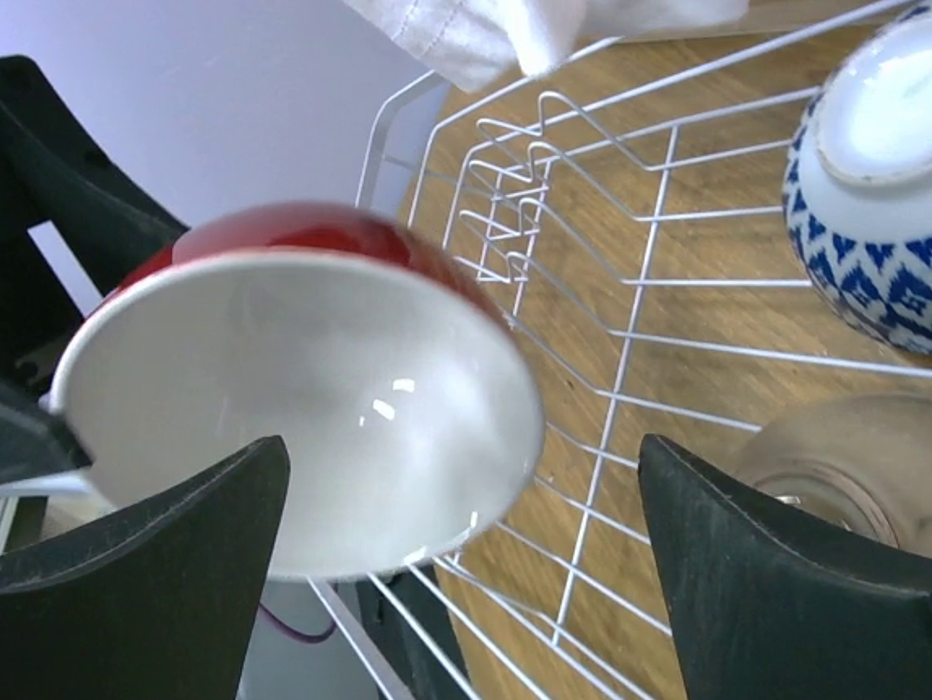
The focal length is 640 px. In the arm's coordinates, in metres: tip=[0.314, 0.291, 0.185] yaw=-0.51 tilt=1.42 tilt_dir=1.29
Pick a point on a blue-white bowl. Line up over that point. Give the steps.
Blue-white bowl: at (892, 192)
Where the gripper would land: (514, 459)
Gap right in the image ≈ 0.072 m
Gap up in the image ≈ 0.068 m
Image right, in the arm's axes = (cos(yaw), sin(yaw)) = (cos(-0.51), sin(-0.51)) = (0.873, -0.488)
Image up, in the arm's axes = (-sin(yaw), cos(yaw)) = (0.488, 0.873)
Move = gap right · image right + gap up · image up = 0.072 · (0.873, -0.488) + 0.068 · (0.488, 0.873) = (0.096, 0.024) m
Target = tip + move = (0.314, 0.291) + (0.096, 0.024) = (0.410, 0.315) m
Length of the move = √(0.096² + 0.024²) = 0.099 m
Lined up before moving (within 0.02 m)? 0.099 ≥ 0.02, so no
